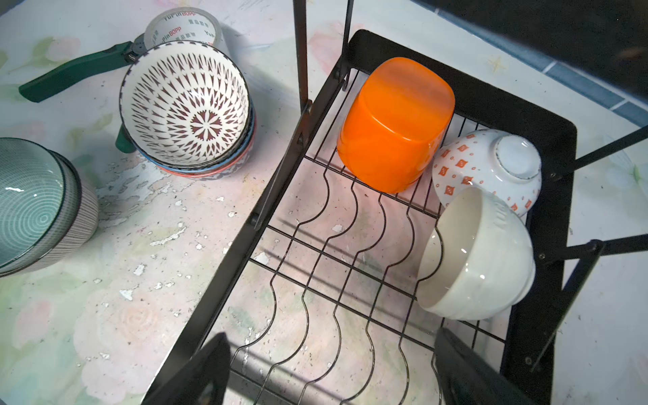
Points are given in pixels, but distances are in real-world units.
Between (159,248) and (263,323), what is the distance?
0.142 metres

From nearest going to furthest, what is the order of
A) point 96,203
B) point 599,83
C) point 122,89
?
point 122,89, point 96,203, point 599,83

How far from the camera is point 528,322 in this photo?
0.223 metres

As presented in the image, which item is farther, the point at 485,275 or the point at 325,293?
the point at 325,293

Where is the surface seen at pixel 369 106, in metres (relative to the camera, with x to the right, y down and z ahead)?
(0.036, -0.089, 0.207)

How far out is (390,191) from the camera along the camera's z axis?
0.259 meters

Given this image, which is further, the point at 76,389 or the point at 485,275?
the point at 76,389

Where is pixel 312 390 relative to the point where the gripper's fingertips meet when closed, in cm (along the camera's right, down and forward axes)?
(-1.6, 11.7, 13.5)

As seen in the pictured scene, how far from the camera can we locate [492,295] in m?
0.163

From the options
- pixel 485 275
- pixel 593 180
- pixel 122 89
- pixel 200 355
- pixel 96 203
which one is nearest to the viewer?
pixel 200 355

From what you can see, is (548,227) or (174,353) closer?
(174,353)

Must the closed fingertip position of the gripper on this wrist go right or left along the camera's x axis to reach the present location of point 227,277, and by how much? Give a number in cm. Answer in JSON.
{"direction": "left", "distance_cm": 9.3}

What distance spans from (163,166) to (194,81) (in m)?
0.100

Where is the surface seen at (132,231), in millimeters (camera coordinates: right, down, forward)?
(-226, 20, 261)

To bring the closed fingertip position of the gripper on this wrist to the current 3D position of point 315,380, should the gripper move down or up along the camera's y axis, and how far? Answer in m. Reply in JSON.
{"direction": "down", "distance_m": 0.100}

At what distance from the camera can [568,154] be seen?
10.12 inches

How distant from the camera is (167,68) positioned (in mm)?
228

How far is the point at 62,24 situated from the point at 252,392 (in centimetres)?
53.6

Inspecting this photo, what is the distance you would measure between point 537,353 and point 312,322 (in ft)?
0.673

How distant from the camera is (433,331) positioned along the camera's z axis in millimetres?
252

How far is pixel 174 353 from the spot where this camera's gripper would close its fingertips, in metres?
0.150

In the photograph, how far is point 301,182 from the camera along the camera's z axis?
0.948 ft

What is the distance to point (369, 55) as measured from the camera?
0.957 feet

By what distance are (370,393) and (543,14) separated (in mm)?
558

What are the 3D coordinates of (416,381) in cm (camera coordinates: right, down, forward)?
(9.1, 16.5, 23.8)

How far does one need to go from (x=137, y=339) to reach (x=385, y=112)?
322mm

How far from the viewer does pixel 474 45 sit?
38.8cm
